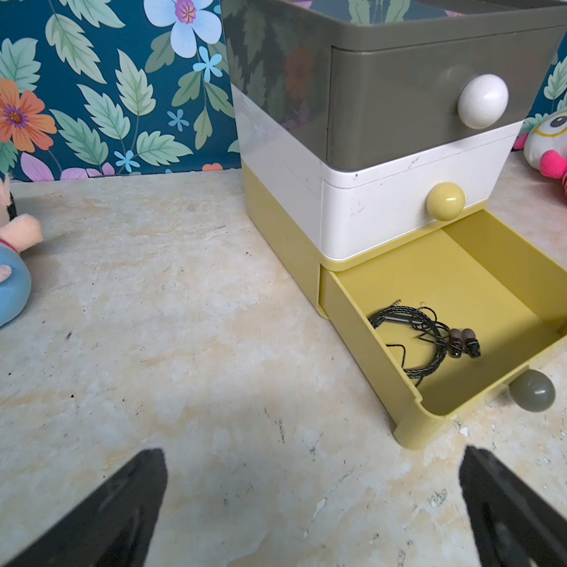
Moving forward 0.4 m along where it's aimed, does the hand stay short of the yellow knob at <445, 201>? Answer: no
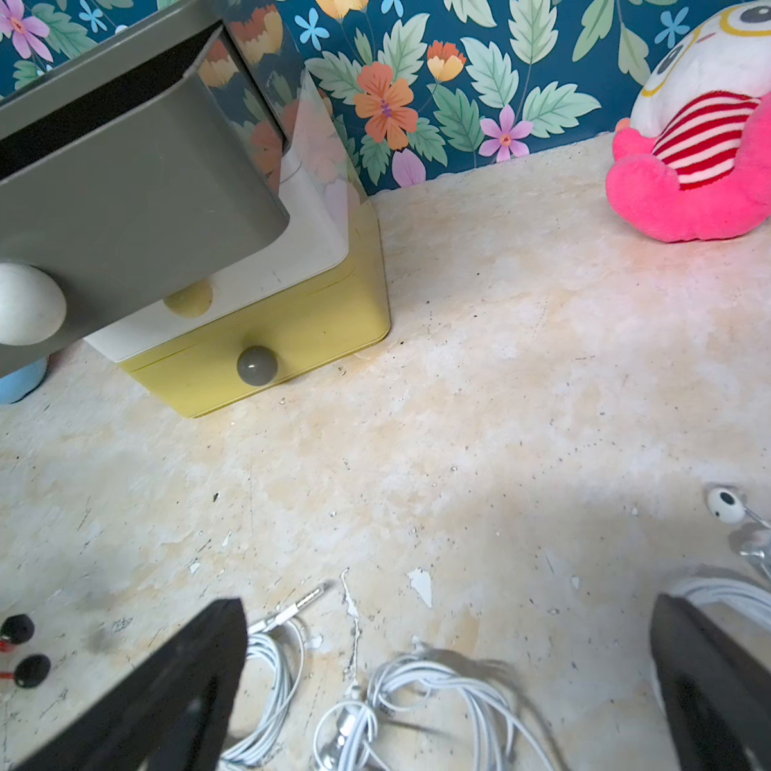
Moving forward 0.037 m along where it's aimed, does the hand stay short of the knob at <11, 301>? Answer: yes
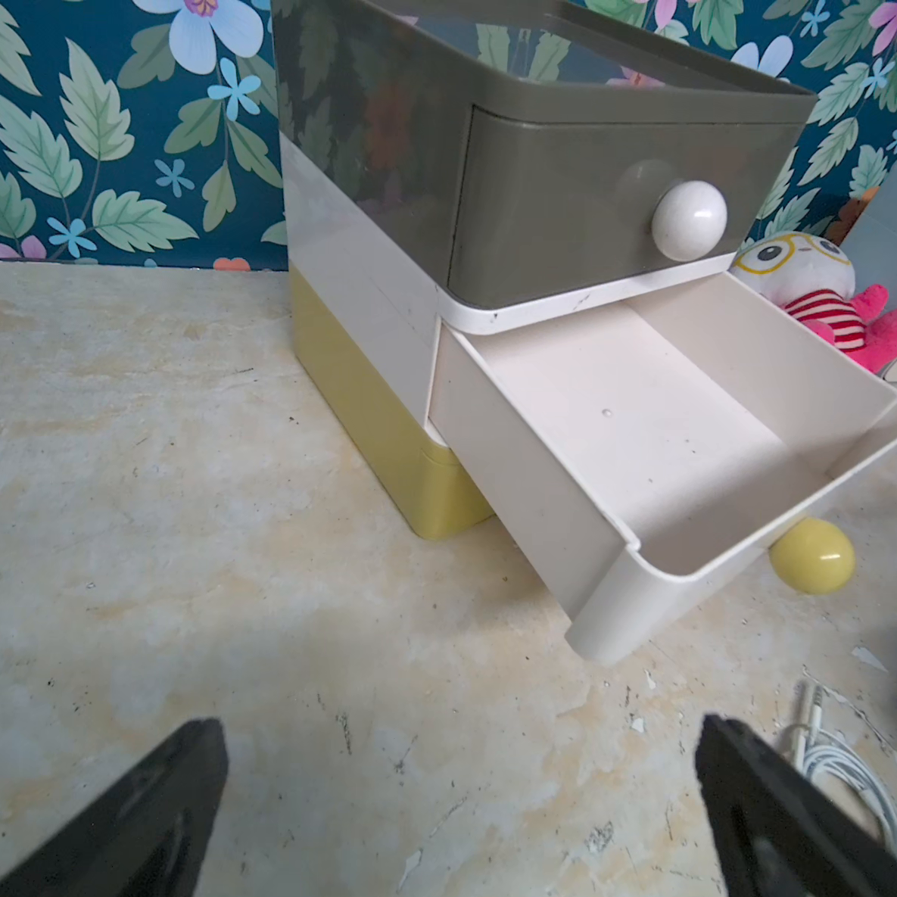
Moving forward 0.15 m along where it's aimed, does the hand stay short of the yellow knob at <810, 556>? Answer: no
